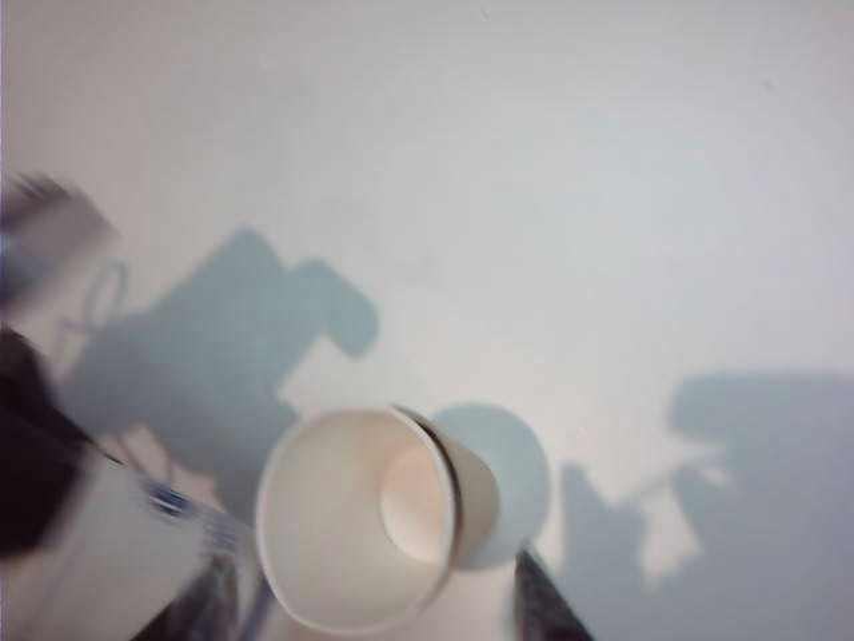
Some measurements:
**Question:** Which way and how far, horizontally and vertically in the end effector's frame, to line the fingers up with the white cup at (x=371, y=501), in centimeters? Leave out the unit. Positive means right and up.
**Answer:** (-2.4, -14.2)

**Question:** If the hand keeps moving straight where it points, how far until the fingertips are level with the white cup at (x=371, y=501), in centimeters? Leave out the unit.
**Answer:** 13.7

